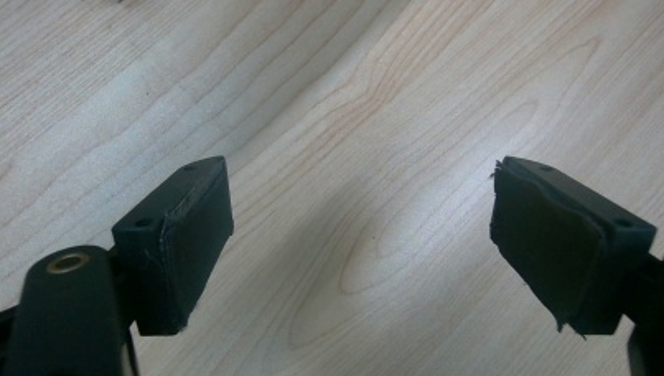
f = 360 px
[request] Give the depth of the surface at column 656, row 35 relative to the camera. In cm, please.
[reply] Its depth is about 17.7cm.
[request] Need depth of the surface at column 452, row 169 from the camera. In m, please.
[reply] Maybe 0.160m.
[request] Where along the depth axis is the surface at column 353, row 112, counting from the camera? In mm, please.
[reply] About 158mm.
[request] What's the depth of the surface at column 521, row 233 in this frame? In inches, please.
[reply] Looks like 3.5in.
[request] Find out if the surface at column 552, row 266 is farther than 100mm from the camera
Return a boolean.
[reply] false
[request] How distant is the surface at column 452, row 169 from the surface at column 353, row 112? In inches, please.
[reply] My estimate is 2.0in.
